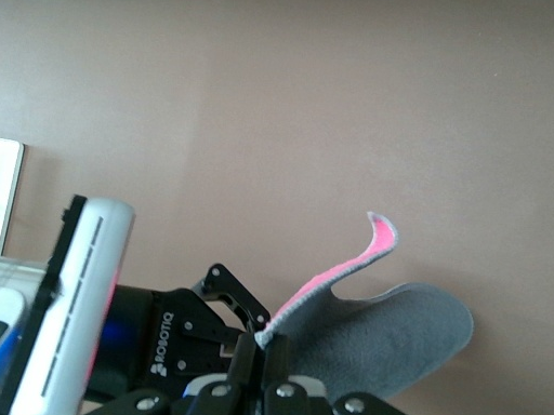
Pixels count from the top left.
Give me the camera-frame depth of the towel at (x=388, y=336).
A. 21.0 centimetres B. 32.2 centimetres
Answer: A. 21.0 centimetres
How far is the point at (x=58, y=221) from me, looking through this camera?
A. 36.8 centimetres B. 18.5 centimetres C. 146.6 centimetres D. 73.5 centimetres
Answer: D. 73.5 centimetres
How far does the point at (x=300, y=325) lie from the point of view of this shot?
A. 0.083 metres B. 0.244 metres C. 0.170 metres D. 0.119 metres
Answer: C. 0.170 metres
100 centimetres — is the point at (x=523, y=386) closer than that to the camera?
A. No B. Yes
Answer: B. Yes
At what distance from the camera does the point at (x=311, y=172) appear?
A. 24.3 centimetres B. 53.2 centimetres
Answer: B. 53.2 centimetres
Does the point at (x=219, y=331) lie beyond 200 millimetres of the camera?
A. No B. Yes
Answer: B. Yes
